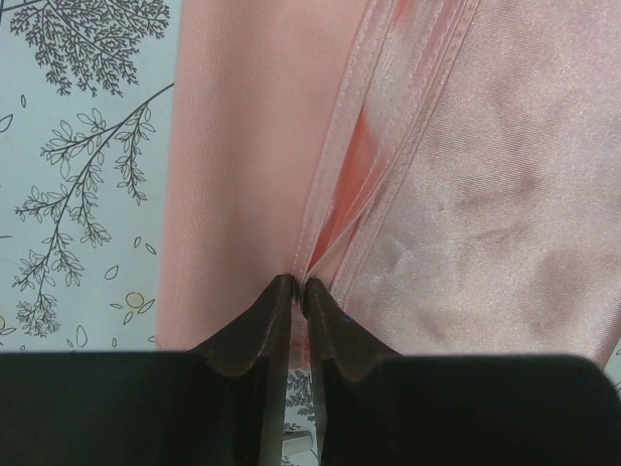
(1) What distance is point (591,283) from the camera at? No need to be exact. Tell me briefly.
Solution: 150 mm or so.
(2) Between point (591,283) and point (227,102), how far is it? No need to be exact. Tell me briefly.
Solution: Straight line: 148 mm.
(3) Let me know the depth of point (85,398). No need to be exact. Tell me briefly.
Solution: Depth: 31 mm.
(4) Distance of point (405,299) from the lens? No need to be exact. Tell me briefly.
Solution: Roughly 153 mm.
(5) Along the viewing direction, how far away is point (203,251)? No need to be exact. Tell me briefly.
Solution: Approximately 144 mm.
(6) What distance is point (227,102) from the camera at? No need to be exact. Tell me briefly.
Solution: 126 mm from the camera.
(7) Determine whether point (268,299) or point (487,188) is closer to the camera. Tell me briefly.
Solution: Point (268,299) is nearer.
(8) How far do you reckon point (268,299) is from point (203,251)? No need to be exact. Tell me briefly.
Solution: It's about 41 mm.
